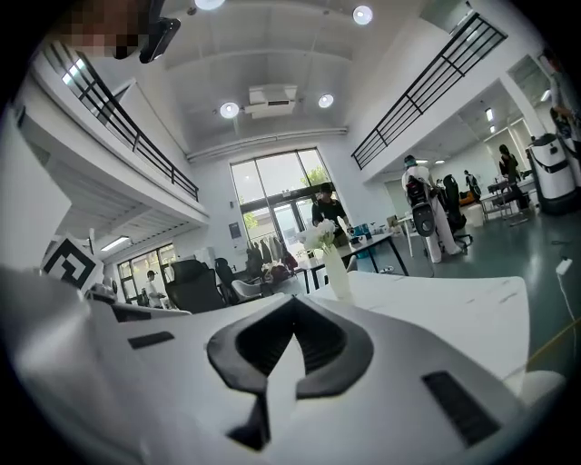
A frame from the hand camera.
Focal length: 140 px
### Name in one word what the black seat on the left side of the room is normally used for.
Sitting

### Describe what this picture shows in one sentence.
A fisheye view over a gripper shows a white table with a vase of white flowers in a bright, high-ceilinged workspace, with several people, desks and chairs in the background.

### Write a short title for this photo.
Gripper View of a Bright Workspace

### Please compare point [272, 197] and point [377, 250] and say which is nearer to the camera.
Point [377, 250].

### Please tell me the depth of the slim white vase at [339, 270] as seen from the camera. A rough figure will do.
0.5 meters.

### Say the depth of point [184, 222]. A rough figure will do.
3.6 meters.

